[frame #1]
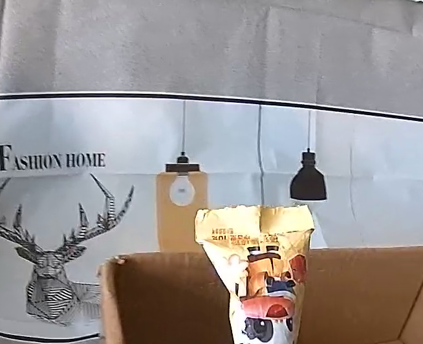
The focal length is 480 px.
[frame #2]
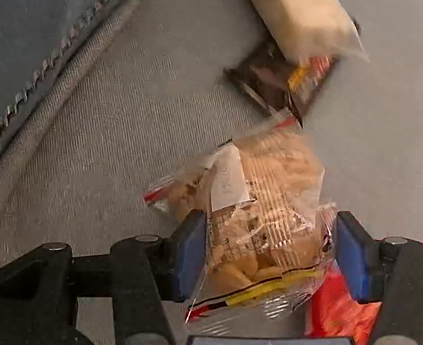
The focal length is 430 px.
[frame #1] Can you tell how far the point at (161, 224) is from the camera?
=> 56.6 centimetres
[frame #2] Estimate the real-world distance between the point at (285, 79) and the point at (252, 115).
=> 2.8 centimetres
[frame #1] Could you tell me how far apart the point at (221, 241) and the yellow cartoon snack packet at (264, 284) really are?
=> 2.0 centimetres
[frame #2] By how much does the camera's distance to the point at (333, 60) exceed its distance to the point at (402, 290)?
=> 18.9 centimetres
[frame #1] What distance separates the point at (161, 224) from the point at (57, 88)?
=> 20.1 centimetres
